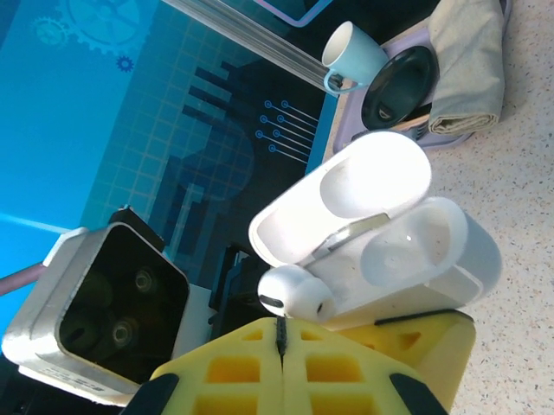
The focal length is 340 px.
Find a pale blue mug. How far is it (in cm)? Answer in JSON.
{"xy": [352, 55], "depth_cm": 58.9}
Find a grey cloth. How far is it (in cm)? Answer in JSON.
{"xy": [464, 26], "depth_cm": 45.6}
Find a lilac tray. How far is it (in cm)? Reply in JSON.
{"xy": [351, 125], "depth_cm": 67.0}
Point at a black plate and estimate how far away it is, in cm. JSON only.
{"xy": [401, 86], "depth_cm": 56.5}
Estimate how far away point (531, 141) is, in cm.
36.5
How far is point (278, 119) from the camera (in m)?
0.783
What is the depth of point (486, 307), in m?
0.351
